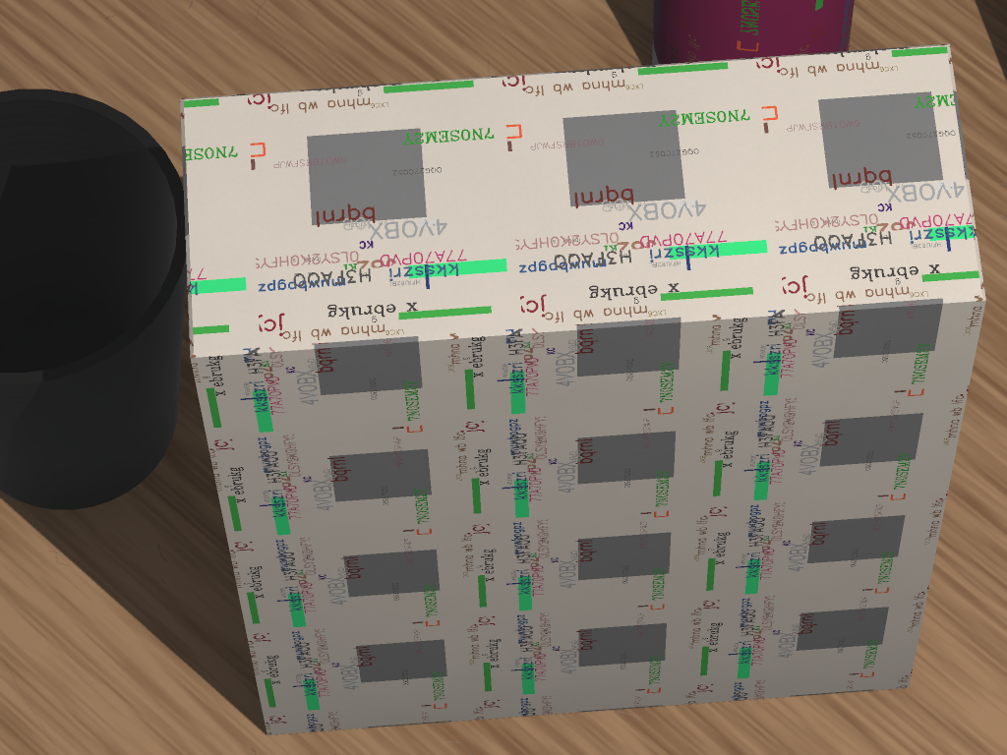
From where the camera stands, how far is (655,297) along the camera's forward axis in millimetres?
785

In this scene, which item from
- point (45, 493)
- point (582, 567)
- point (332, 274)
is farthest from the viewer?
point (45, 493)

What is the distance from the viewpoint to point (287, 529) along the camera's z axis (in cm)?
86.0

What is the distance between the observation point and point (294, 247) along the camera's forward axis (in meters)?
0.792

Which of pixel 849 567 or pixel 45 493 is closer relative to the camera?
pixel 849 567

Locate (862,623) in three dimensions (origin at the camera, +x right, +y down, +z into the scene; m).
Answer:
(0.086, 0.059, 0.932)

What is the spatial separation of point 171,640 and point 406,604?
10.2 cm

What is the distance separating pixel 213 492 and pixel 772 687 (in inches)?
6.02

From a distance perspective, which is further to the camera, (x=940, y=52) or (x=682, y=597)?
(x=682, y=597)

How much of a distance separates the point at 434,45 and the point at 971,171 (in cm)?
14.9

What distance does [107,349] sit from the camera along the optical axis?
0.910 meters

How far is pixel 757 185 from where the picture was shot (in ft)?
2.611

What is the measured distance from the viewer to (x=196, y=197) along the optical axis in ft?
2.616

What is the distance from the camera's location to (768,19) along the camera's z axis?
98.4 cm

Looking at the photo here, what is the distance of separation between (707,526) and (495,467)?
6.1cm

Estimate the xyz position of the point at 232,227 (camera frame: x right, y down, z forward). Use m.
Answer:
(-0.055, -0.031, 0.794)

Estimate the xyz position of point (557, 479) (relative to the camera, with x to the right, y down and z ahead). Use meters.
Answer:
(0.012, 0.022, 0.846)

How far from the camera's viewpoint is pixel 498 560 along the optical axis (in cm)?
88.3

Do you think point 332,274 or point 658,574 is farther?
point 658,574

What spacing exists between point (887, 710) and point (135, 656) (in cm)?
18.9

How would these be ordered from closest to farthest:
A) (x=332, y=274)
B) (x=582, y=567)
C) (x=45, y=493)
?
(x=332, y=274) < (x=582, y=567) < (x=45, y=493)

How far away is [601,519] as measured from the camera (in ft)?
2.845
